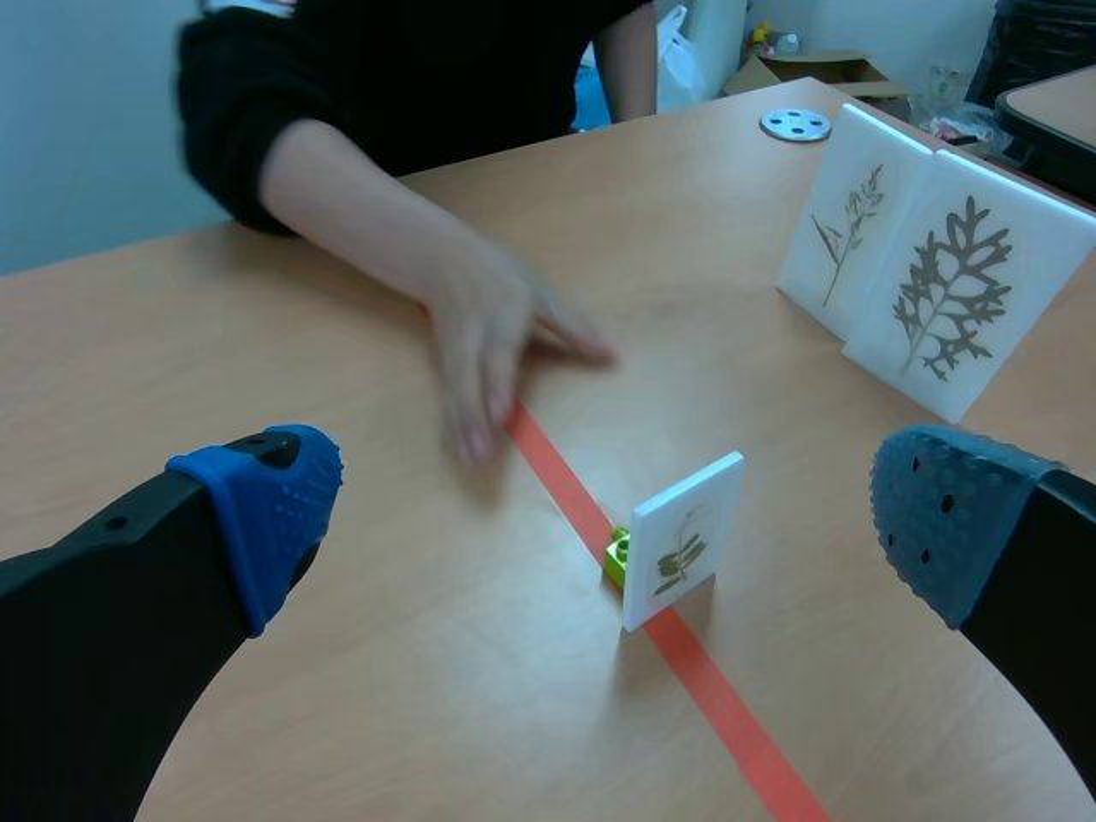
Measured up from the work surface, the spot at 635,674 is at 0.000 m.
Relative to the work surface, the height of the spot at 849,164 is 0.112 m.
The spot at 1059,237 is 0.133 m above the work surface.
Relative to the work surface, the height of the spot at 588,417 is 0.000 m.
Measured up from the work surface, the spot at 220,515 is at 0.249 m.
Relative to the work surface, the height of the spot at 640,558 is 0.062 m.
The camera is 0.322 m above the work surface.
